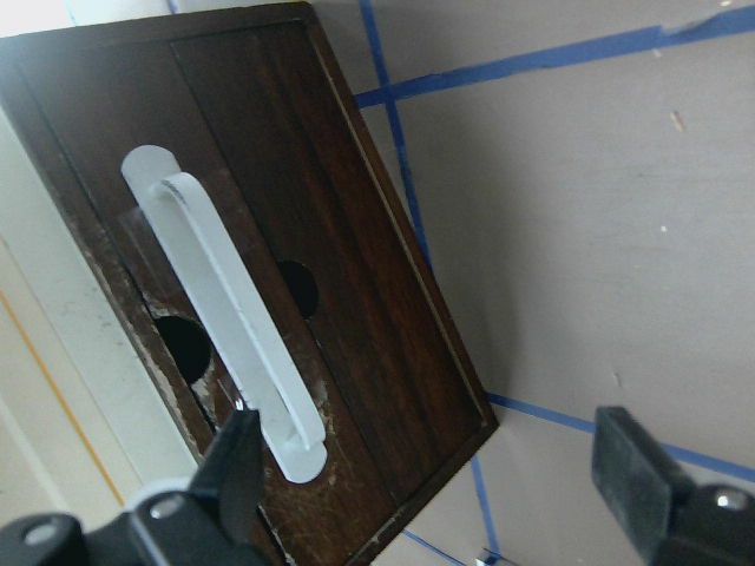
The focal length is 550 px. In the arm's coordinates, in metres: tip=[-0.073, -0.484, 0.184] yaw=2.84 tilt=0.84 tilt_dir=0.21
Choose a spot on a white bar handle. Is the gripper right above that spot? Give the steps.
White bar handle: at (179, 211)
Where the gripper would land: (684, 206)
Gap right in the image ≈ -0.187 m
Gap up in the image ≈ -0.003 m
Image right, in the arm's axes = (cos(yaw), sin(yaw)) = (cos(2.84), sin(2.84)) = (-0.955, 0.297)
Image up, in the arm's axes = (-sin(yaw), cos(yaw)) = (-0.297, -0.955)
Move = gap right × image right + gap up × image up = -0.187 × (-0.955, 0.297) + (-0.003) × (-0.297, -0.955) = (0.179, -0.053) m
New position = tip + move = (-0.073, -0.484) + (0.179, -0.053) = (0.106, -0.537) m
Length of the move = √(0.179² + (-0.053)²) = 0.187 m
Lined up (within 0.02 m)? 0.187 ≥ 0.02, so no
